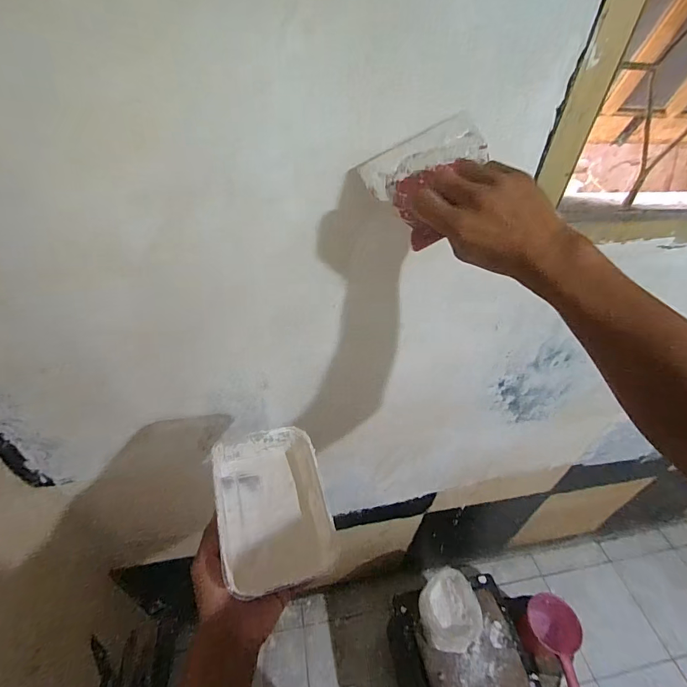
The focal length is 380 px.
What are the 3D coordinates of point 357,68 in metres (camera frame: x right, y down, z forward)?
(0.012, -0.244, 0.340)

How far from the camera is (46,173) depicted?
360 millimetres

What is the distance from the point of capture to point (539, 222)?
322 mm

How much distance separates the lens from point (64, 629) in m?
0.682

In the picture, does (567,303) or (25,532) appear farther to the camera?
(25,532)

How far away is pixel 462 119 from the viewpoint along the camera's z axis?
385mm

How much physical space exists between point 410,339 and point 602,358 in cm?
27.9

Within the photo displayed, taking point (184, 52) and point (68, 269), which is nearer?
point (184, 52)

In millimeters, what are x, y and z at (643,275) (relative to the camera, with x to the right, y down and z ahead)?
(477, -108, 612)

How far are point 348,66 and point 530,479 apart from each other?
1.227 m

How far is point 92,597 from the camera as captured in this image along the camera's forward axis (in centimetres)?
77.4

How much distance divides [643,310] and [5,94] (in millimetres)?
540

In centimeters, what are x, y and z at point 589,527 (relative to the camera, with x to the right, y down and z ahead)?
(92.7, 69.4, 144.6)

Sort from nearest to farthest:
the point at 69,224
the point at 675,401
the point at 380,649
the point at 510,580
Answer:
1. the point at 675,401
2. the point at 69,224
3. the point at 380,649
4. the point at 510,580

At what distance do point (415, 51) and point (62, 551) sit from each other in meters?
0.921

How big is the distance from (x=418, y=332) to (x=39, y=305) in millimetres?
483

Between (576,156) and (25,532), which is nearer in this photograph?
(576,156)

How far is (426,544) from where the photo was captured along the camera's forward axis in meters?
1.304

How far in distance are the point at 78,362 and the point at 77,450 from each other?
0.630ft

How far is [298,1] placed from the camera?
305mm

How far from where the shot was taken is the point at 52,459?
61.1 centimetres

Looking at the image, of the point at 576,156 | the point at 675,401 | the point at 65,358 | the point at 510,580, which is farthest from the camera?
the point at 510,580

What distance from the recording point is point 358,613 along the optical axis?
1.248 metres
